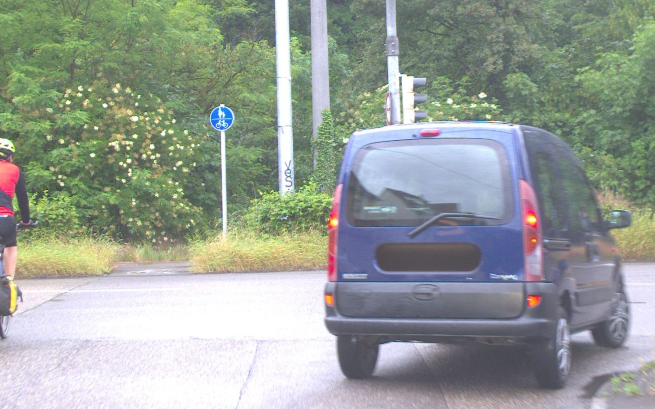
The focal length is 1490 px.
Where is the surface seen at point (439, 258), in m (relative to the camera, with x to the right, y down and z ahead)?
(0.73, 0.35, 9.74)

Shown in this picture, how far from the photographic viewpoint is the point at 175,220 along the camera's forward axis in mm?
30549

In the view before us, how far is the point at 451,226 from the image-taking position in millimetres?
9597

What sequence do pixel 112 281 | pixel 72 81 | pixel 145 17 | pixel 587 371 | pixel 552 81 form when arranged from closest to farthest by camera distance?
pixel 587 371 → pixel 112 281 → pixel 145 17 → pixel 72 81 → pixel 552 81

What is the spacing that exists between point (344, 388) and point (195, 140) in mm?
21250

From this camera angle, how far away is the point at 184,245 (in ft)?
98.6

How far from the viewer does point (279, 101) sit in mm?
35538

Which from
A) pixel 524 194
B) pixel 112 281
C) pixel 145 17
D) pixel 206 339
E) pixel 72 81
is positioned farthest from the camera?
pixel 72 81

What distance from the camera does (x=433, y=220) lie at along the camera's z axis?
9.83 metres

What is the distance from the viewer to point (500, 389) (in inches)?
401

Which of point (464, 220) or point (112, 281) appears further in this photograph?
point (112, 281)

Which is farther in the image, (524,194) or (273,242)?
(273,242)

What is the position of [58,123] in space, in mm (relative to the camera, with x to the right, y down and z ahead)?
(-5268, -1575, 29073)

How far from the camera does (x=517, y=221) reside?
970cm

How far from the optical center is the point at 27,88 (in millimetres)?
29210

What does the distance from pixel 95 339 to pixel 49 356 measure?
1251mm

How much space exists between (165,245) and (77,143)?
2.85 m

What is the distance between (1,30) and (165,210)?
483 cm

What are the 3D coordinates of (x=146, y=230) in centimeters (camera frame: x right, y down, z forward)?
(-380, 54, 3116)

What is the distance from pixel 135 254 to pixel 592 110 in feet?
39.3

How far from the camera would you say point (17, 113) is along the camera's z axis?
28688 millimetres

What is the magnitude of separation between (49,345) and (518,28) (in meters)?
23.2

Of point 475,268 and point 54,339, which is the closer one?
point 475,268
